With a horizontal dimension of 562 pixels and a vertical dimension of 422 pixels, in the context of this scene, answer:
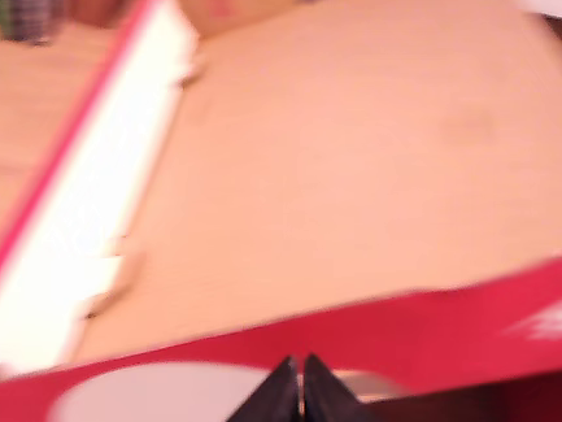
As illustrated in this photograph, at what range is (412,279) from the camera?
17.5 centimetres

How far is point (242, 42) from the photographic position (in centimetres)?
41.4

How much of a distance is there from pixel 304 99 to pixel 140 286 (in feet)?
0.442

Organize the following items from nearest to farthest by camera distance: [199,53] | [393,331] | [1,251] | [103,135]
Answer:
[393,331]
[1,251]
[103,135]
[199,53]

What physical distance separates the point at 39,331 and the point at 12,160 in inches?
5.75

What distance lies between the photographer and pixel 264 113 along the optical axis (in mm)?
313

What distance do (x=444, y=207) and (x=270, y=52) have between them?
217 millimetres

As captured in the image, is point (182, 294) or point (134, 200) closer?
point (182, 294)

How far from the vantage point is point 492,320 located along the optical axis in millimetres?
128

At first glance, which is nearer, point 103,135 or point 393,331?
point 393,331

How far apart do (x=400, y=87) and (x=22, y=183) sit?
19.2 centimetres

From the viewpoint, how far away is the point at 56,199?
22.6 cm

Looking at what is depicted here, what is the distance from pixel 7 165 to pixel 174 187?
0.092 meters

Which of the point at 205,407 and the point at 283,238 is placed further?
the point at 283,238

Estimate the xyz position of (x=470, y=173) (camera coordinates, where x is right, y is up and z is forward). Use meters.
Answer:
(0.066, 0.013, 0.207)

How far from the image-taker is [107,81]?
30.2 cm

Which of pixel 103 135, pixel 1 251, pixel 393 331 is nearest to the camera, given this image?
pixel 393 331

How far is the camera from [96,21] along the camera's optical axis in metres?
0.447

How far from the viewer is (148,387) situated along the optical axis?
15.3 cm

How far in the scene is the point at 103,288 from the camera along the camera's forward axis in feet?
0.755

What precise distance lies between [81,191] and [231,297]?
0.086 meters

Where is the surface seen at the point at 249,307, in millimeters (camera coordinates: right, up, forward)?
(-10, -32, 193)

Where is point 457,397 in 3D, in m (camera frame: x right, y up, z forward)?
(0.075, -0.080, 0.245)
